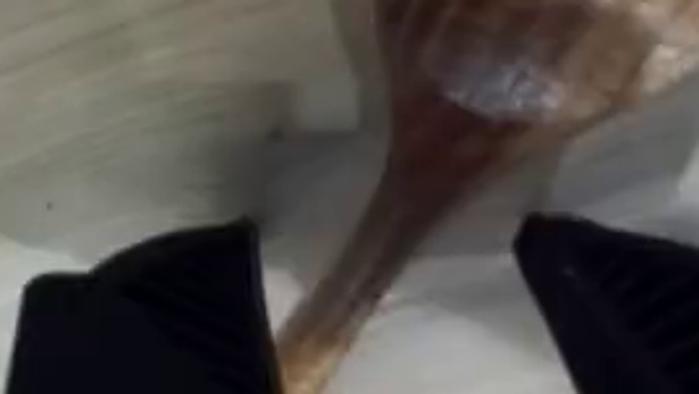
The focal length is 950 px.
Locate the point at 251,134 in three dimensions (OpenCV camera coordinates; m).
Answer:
(-0.020, -0.013, 0.191)

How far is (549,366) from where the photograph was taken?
0.878ft

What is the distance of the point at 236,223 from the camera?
0.203m

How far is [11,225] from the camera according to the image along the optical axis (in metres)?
0.193

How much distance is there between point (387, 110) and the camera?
0.194 meters

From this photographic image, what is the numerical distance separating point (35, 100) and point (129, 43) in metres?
0.022

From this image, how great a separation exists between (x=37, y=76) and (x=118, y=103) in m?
0.017

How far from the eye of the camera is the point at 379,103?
0.193 m

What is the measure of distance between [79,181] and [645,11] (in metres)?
0.111

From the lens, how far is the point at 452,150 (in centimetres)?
19.0

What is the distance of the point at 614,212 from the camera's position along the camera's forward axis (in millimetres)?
229

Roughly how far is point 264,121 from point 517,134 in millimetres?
48

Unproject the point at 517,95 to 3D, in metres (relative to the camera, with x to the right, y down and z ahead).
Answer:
(0.030, -0.019, 0.183)

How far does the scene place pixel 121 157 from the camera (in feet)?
0.615

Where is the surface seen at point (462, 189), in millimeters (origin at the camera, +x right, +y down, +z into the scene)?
(22, -2, 199)

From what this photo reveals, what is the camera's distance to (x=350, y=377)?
25.5cm
